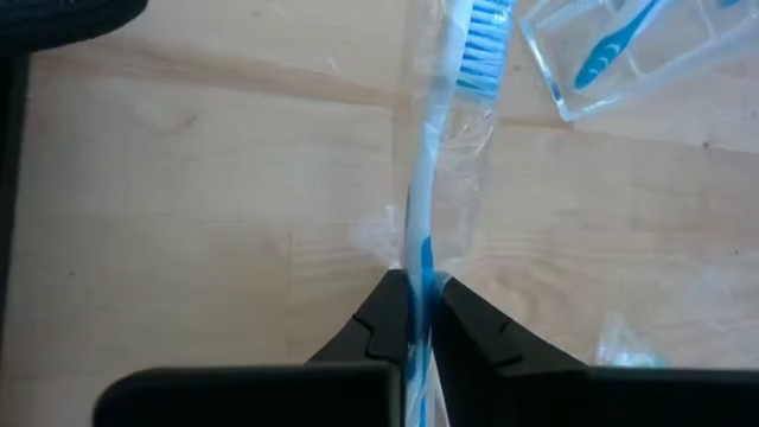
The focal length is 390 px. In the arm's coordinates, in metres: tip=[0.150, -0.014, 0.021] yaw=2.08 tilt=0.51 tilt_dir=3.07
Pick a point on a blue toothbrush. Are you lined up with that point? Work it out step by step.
Blue toothbrush: at (422, 180)
Spot straight below the gripper: (377, 274)
Offset right in the image: about 0.018 m
Offset up in the image: about 0.037 m
Image right, in the arm's axes = (cos(yaw), sin(yaw)) = (cos(2.08), sin(2.08)) = (-0.487, 0.873)
Image up, in the arm's axes = (-sin(yaw), cos(yaw)) = (-0.873, -0.487)
Move = offset right * image right + offset up * image up = 0.018 * (-0.487, 0.873) + 0.037 * (-0.873, -0.487) = (-0.041, -0.002) m
New position = tip + move = (0.150, -0.014) + (-0.041, -0.002) = (0.109, -0.016) m
Length of the move = sqrt((-0.041)^2 + (-0.002)^2) = 0.041 m
Lined up (within 0.02 m)? 0.041 >= 0.02, so no
